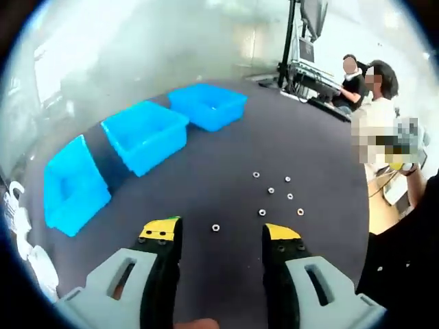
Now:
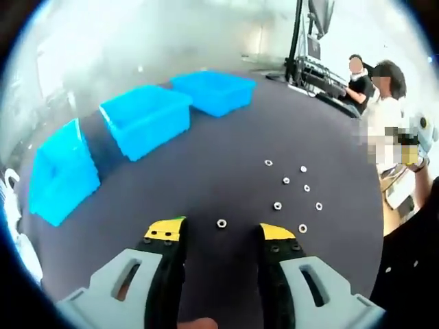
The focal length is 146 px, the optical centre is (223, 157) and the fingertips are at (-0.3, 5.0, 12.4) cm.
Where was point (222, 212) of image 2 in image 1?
[215, 218]
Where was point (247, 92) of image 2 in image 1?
[239, 107]
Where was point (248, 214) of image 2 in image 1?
[237, 220]
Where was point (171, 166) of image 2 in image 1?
[172, 181]
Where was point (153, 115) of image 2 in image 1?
[153, 136]
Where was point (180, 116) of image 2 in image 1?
[178, 135]
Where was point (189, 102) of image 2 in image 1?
[186, 122]
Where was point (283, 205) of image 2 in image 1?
[267, 211]
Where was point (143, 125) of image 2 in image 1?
[145, 146]
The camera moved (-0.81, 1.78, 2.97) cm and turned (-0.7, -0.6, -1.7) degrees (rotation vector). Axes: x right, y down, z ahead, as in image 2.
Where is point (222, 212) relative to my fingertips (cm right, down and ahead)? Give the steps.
Match in image 1: (215, 218)
Lens distortion: small
Without the rotation = (215, 218) rotated by (0.7, 0.6, 1.7) degrees = (215, 216)
Shift in x = 215 − 222 = -7 px, too small to triangulate
Depth by eye ≈ 13.3 cm
Right of the camera ≈ -0.1 cm
Down from the camera ≈ 5.2 cm
From the fingertips = (right, down, depth) − fingertips = (-0.1, 5.2, 13.3) − (-0.3, 5.0, 12.4) = (0.2, 0.2, 0.9) cm
Would the fingertips close on that exact spot? maybe
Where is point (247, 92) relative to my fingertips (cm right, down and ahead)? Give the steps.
Match in image 1: (239, 107)
Lens distortion: too large to triangulate
Depth by eye ≈ 28.3 cm
Right of the camera ≈ 5.0 cm
Down from the camera ≈ -13.7 cm
From the fingertips = (right, down, depth) − fingertips = (5.0, -13.7, 28.3) − (-0.3, 5.0, 12.4) = (5.3, -18.7, 15.9) cm
Would the fingertips close on that exact spot? no
